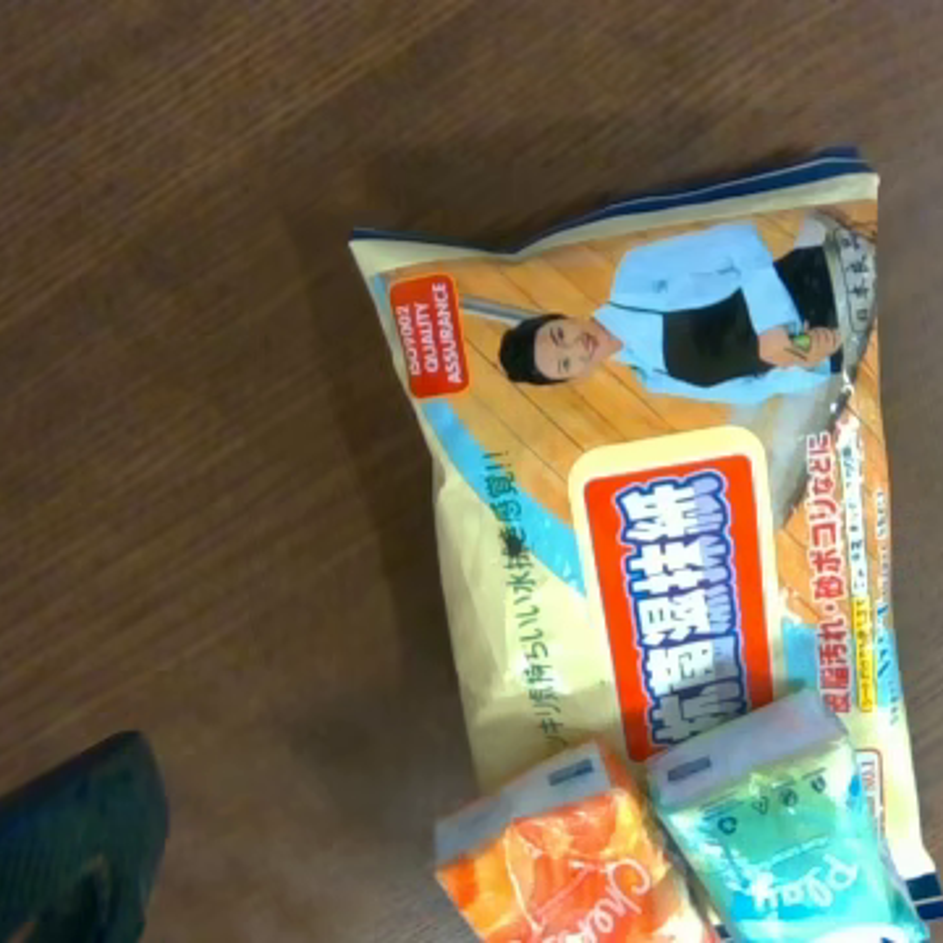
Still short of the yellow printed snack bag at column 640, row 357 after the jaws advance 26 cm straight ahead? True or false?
false
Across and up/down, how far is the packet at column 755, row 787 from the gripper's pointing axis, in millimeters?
43 mm right / 92 mm down
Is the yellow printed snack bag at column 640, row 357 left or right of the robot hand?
right
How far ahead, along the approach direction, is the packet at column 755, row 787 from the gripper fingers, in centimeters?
around 8.5 cm
